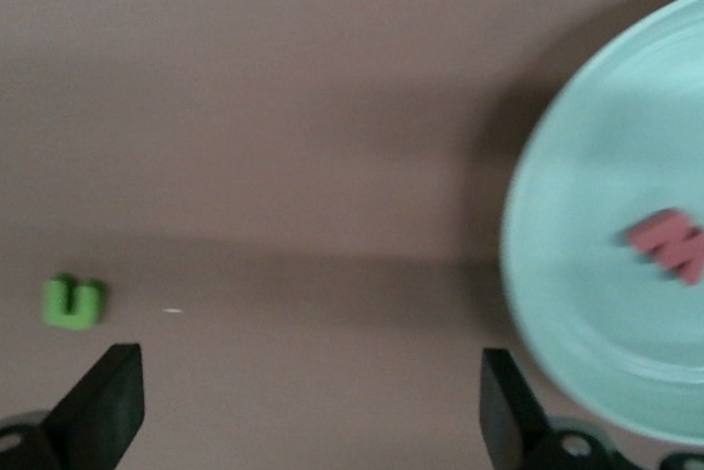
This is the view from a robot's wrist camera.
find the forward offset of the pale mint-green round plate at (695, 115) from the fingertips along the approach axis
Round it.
7 centimetres
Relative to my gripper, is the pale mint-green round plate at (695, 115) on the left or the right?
right
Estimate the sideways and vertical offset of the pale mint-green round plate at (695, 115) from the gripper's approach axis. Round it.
right 15 centimetres, then up 7 centimetres
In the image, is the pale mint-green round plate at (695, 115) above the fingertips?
yes
